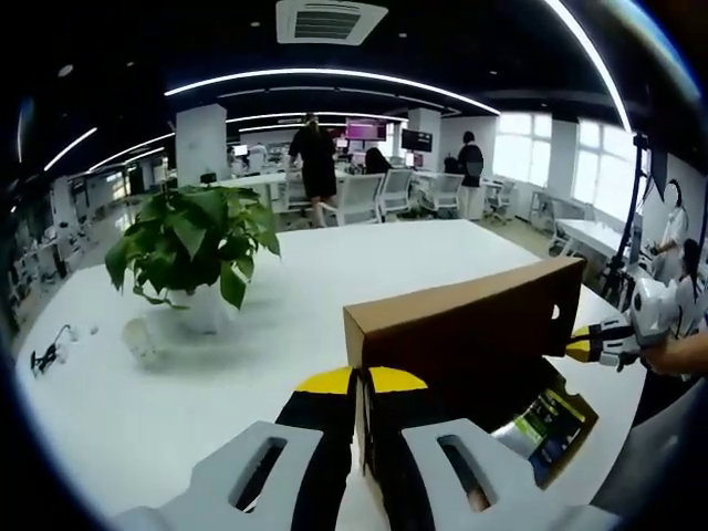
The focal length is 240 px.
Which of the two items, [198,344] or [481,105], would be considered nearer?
[198,344]

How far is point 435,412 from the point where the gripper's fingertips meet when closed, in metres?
0.065

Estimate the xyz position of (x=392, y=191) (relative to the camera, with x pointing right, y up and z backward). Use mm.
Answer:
(359, 862, -2724)

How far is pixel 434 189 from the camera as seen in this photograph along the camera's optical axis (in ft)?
9.880

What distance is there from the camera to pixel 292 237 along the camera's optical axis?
902 millimetres

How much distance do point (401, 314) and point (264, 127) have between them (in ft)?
22.310

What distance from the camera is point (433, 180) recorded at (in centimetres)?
302.2

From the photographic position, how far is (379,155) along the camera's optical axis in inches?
108.99

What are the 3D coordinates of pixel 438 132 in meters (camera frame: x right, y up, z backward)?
(2.298, 3.956, -6.004)

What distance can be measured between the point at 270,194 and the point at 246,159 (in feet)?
8.753

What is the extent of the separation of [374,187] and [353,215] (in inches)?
13.18

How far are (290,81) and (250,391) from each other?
548.4 cm

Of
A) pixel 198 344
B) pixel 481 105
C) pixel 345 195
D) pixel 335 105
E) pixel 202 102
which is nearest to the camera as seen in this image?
pixel 198 344

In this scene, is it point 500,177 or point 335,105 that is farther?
point 335,105

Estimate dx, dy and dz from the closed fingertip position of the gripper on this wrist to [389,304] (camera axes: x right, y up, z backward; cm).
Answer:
(1.8, 2.8, -0.2)

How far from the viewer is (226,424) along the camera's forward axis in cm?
24.0

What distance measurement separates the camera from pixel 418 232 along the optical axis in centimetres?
98.5

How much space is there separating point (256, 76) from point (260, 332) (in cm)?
509.2

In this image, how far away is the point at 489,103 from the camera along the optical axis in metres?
4.140

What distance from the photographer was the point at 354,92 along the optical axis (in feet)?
15.515

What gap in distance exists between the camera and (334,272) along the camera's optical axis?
2.155 feet

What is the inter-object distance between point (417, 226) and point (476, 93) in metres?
5.399

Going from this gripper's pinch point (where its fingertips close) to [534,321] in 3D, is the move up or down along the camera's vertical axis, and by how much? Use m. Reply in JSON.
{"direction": "down", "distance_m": 0.023}

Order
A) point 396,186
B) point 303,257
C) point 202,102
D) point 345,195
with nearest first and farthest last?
point 303,257
point 345,195
point 396,186
point 202,102

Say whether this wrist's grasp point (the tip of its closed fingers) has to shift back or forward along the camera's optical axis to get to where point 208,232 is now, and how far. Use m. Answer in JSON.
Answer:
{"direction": "forward", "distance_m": 0.176}

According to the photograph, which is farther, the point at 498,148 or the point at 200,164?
the point at 498,148

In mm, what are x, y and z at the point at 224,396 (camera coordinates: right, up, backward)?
(-223, -215, -283)
